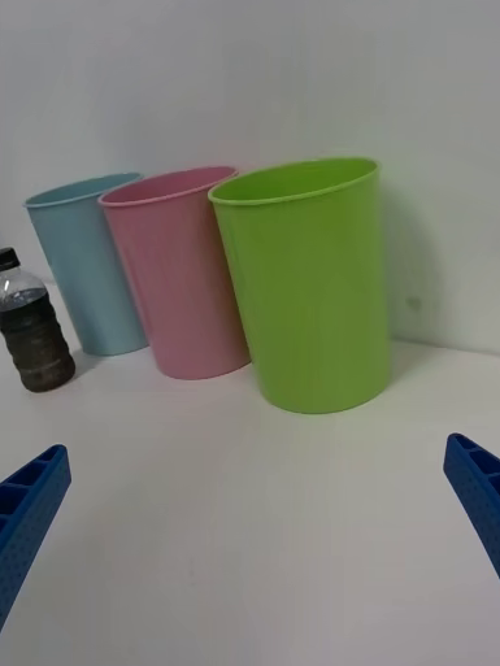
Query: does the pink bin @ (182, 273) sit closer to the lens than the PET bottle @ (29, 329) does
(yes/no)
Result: Yes
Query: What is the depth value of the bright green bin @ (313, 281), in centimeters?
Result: 44.5
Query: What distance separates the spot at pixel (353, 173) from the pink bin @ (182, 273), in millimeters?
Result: 207
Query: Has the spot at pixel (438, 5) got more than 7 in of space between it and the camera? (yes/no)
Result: Yes
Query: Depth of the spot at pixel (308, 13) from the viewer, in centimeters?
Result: 49.2
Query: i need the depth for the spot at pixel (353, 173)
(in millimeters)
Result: 518
